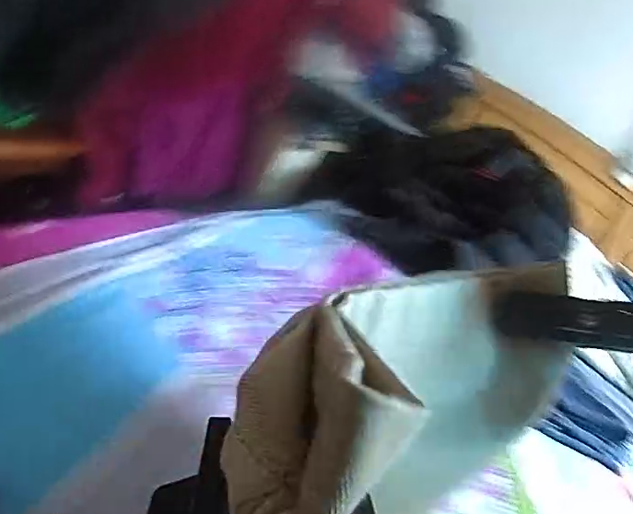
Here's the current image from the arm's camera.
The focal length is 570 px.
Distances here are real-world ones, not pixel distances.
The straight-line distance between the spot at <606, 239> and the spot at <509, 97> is 2.0 ft.
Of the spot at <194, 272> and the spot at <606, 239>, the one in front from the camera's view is the spot at <194, 272>.
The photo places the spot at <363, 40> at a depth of 4.8 ft.
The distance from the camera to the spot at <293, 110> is 4.4 ft.
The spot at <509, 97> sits 6.3 ft from the camera.
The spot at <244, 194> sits 4.2 ft from the camera.
